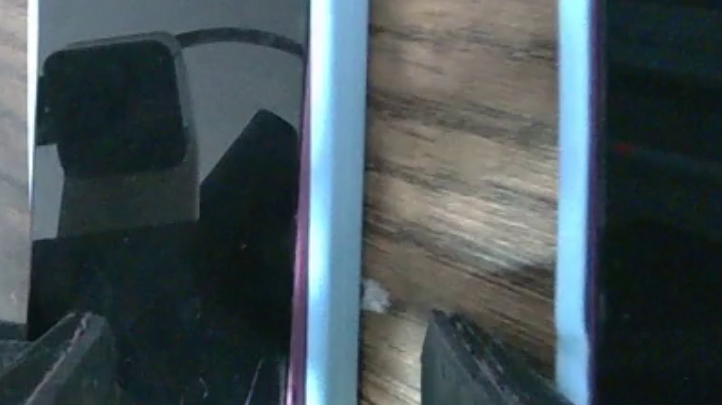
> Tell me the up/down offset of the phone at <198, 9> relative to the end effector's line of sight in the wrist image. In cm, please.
Up: 3.7 centimetres
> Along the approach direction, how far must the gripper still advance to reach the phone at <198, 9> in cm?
3.5 centimetres
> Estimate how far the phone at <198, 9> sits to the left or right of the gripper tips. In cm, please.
Left: 1.1 centimetres
